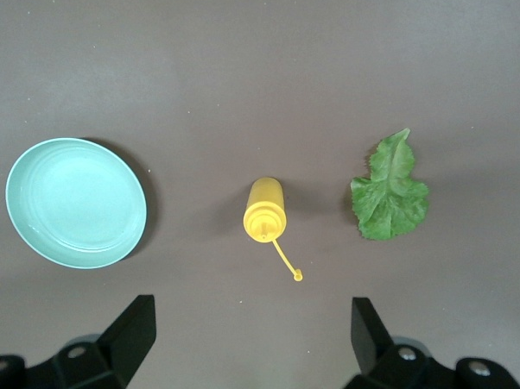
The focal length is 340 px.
Prompt: Is there more horizontal room between the mint-green plate @ column 75, row 201 and the left edge of the photo than between it and the right edge?
Response: no

Prompt: If tape were laid horizontally from the left edge of the picture, which would it reach using less tape, the leaf @ column 390, row 203 or the yellow squeeze bottle @ column 265, row 216?
Response: the yellow squeeze bottle

